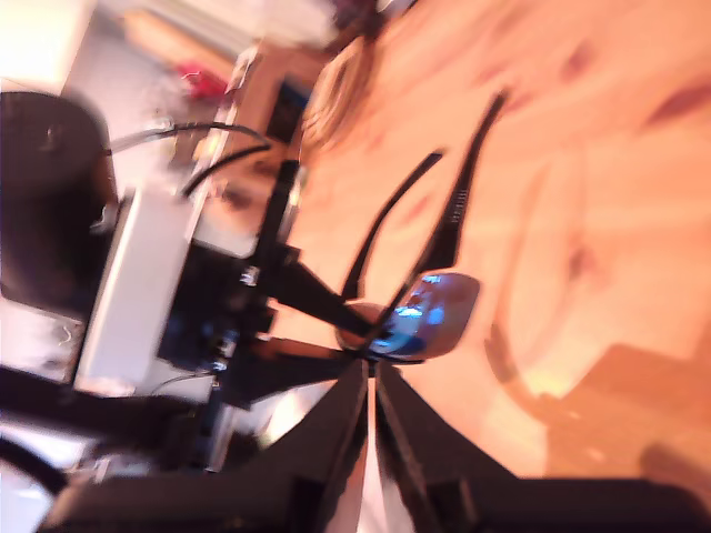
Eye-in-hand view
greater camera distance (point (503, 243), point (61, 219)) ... point (503, 243)
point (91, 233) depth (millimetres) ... 214
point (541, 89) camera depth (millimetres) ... 368
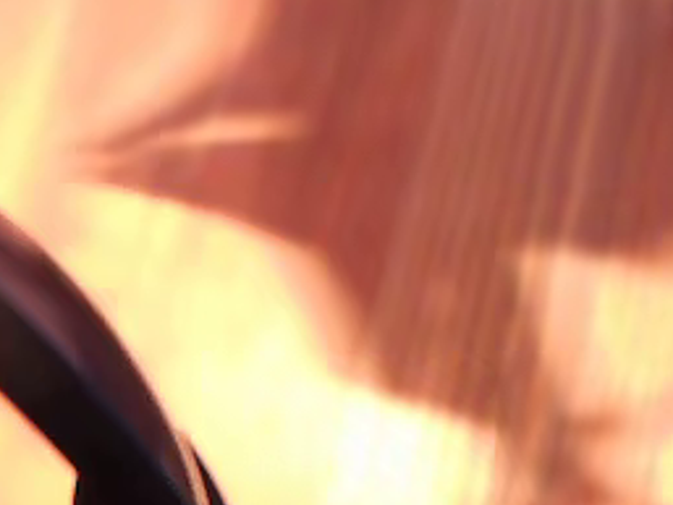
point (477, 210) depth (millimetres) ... 262
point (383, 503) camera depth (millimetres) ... 238
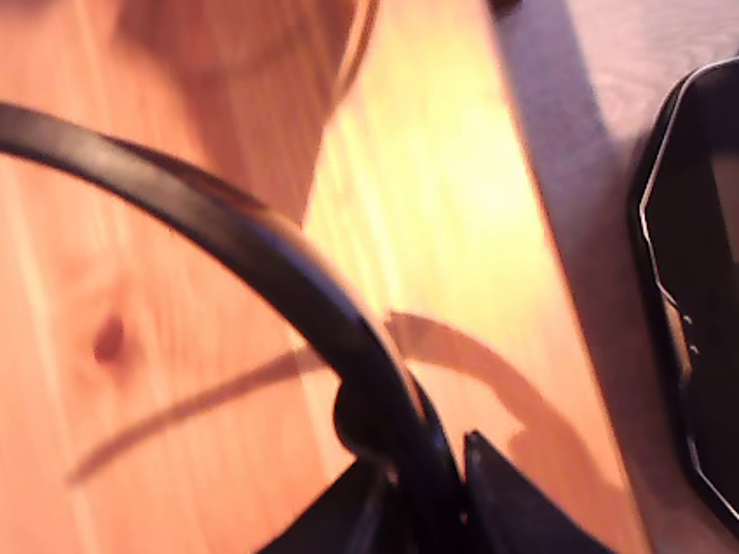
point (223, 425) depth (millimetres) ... 251
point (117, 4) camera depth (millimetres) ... 274
